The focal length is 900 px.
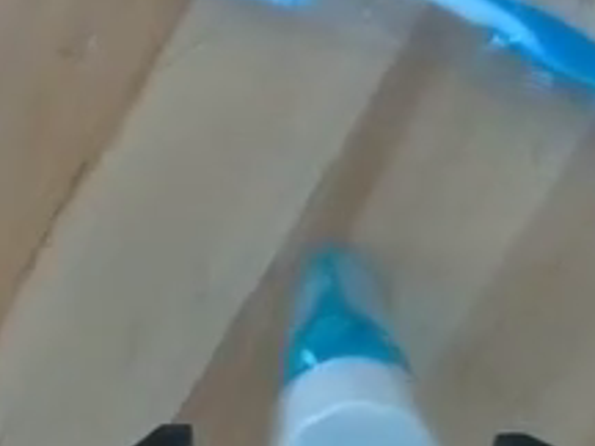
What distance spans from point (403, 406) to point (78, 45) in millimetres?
118

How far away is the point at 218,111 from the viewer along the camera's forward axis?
0.667ft

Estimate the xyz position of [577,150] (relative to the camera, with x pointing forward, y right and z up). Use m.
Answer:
(0.209, 0.064, 0.016)

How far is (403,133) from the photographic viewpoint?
0.207 meters

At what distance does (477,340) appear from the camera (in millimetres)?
215

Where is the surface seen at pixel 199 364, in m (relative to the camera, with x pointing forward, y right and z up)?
(0.212, -0.024, -0.034)

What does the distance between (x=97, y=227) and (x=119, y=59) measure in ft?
0.124

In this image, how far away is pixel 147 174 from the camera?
0.204m

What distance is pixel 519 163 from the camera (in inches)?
8.24

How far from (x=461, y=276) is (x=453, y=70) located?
47 millimetres

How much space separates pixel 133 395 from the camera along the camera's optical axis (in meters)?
0.212

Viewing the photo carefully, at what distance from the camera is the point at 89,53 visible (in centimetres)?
19.9

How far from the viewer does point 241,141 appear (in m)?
0.205

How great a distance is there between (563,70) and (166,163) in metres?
0.089

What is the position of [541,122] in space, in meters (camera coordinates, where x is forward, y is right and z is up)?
(0.208, 0.055, 0.022)

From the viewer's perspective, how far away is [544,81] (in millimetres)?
206

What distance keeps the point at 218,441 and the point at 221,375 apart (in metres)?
0.017
